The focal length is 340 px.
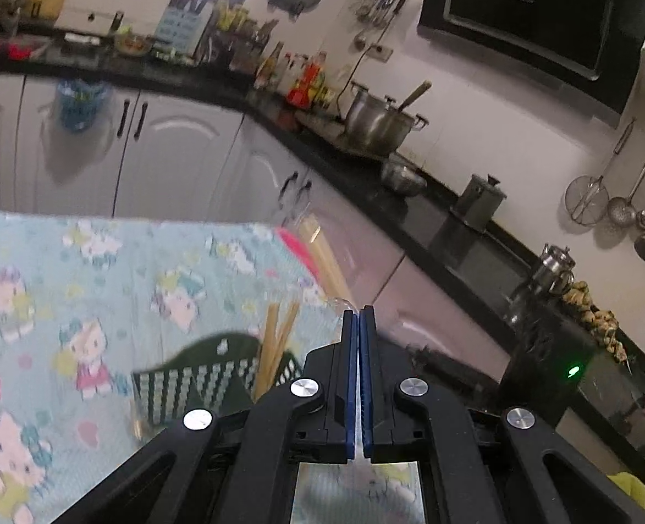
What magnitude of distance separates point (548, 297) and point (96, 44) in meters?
1.827

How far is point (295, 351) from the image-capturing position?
20.71 inches

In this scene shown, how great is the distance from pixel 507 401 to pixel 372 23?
5.759 ft

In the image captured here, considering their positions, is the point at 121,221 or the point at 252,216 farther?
the point at 252,216

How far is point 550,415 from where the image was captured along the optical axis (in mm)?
160

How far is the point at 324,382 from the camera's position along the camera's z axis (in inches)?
3.51

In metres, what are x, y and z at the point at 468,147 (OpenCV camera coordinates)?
(0.541, -0.426, 1.134)

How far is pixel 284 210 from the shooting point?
101.0 centimetres

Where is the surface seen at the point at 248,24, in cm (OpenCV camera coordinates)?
(-37.8, -110.5, 128.7)

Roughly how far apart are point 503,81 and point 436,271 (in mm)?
888

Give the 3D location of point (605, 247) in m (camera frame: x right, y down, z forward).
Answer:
(0.885, -0.030, 0.794)

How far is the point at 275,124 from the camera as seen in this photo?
39.77 inches

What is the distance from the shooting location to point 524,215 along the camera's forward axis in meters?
0.999

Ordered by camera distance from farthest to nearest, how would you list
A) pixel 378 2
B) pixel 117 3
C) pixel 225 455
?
pixel 378 2 > pixel 117 3 > pixel 225 455

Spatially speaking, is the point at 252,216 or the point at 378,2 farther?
the point at 378,2

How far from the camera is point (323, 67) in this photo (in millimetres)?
1352

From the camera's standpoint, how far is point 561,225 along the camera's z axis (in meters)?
0.904

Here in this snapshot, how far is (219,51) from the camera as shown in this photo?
4.254 feet

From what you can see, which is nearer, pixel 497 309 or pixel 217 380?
pixel 217 380

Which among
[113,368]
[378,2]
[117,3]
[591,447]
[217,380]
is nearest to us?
[217,380]

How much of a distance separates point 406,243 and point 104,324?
57.6 cm

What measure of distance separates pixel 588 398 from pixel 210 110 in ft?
4.374

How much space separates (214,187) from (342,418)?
1.331 meters
